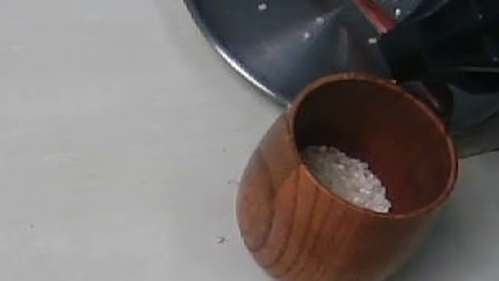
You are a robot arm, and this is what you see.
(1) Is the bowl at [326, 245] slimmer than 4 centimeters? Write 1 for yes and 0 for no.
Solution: 0
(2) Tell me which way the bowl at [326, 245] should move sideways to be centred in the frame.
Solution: left
